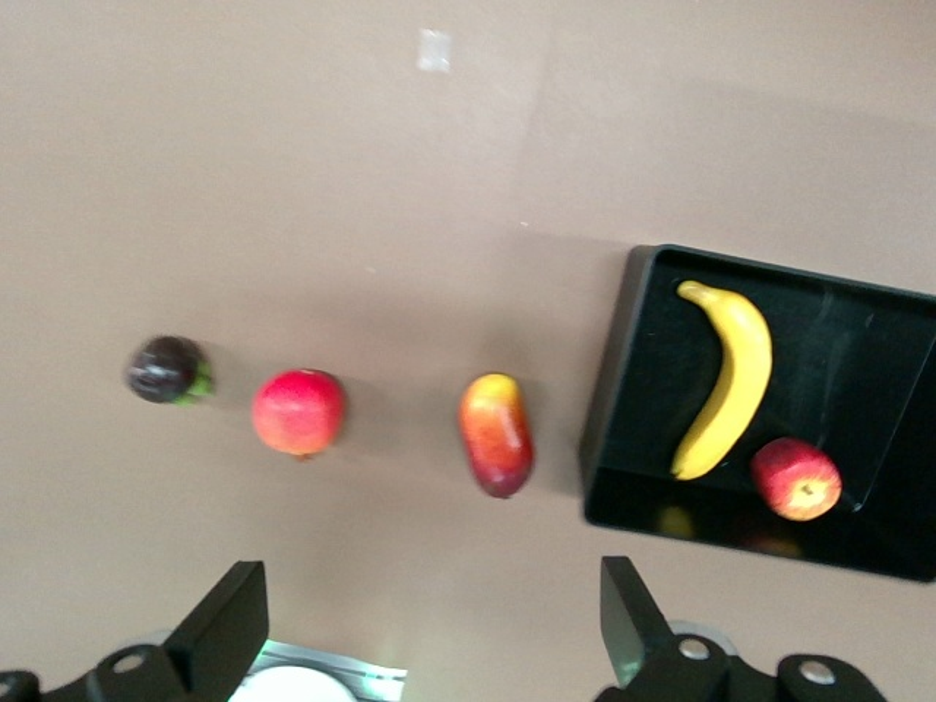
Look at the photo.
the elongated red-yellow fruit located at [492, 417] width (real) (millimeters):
58
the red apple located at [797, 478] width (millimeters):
69
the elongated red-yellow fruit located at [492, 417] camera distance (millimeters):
514
